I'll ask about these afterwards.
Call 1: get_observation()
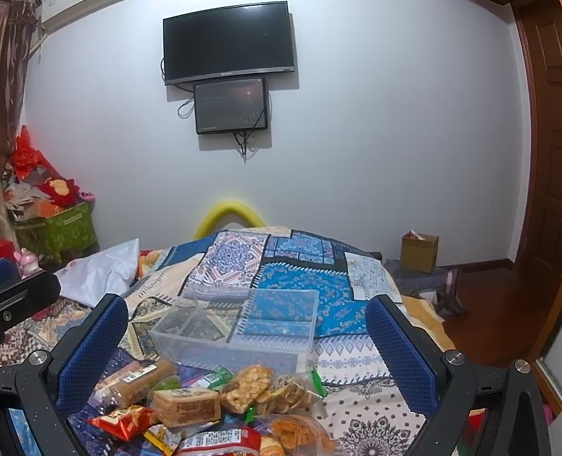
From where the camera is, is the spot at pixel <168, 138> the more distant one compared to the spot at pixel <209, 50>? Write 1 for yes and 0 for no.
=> 1
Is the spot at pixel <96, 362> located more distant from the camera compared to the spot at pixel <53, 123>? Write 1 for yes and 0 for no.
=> 0
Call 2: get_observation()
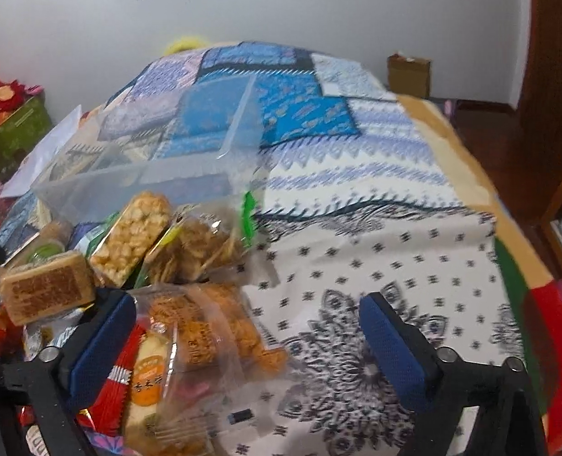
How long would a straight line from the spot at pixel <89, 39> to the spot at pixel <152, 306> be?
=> 5.4 ft
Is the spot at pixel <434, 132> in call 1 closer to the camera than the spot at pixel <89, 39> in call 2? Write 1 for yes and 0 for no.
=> 0
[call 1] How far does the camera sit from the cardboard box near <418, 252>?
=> 4.5 ft
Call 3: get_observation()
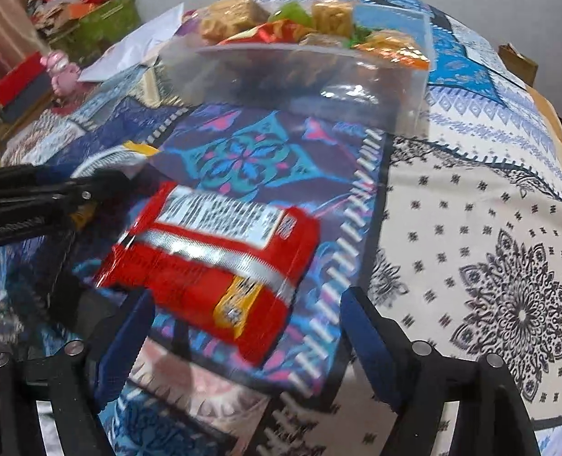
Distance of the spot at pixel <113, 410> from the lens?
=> 0.4 ft
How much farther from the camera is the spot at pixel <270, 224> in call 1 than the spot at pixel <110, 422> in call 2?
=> 5.1 ft
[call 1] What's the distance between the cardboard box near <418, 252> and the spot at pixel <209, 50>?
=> 5.1 ft
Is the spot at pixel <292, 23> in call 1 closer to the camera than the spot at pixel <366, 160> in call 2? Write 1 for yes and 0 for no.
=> 0
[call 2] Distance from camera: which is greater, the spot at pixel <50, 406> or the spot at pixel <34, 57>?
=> The spot at pixel <34, 57>
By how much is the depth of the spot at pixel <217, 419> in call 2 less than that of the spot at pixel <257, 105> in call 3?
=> 0.5 ft
